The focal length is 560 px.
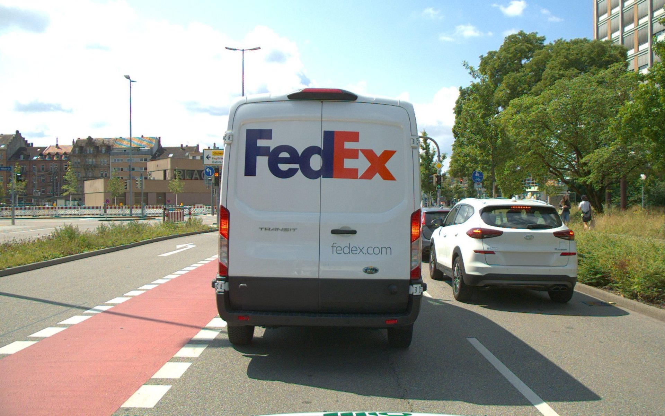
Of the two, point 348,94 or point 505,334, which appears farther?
point 505,334

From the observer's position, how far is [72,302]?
27.7 ft

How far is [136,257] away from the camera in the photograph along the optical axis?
15.0 metres

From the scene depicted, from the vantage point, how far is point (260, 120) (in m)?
5.27

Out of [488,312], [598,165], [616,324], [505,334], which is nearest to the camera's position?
[505,334]

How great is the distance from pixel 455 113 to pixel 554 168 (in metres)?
40.8

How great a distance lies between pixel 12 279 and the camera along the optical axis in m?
10.7

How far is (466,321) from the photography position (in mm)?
7515

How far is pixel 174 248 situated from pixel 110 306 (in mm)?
10511

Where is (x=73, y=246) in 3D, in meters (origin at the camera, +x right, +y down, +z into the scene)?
(-7.30, 1.09, 15.47)

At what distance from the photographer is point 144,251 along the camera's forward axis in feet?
54.9

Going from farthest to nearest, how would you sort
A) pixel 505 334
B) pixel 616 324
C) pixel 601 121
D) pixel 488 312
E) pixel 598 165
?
pixel 598 165
pixel 601 121
pixel 488 312
pixel 616 324
pixel 505 334

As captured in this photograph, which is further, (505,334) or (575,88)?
(575,88)

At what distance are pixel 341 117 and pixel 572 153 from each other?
1375 inches

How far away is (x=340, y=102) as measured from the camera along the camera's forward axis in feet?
17.4

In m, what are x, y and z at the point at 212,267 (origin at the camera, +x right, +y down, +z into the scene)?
(-2.92, 1.40, 13.05)

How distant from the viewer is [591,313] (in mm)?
8227

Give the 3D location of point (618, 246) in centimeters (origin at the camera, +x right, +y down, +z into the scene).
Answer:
(540, 77, 1076)

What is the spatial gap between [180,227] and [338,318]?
22.7 m

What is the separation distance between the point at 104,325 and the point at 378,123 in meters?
4.25

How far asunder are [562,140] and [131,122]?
1515 inches

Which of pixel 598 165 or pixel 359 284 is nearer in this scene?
pixel 359 284

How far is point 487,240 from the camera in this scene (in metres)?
8.61
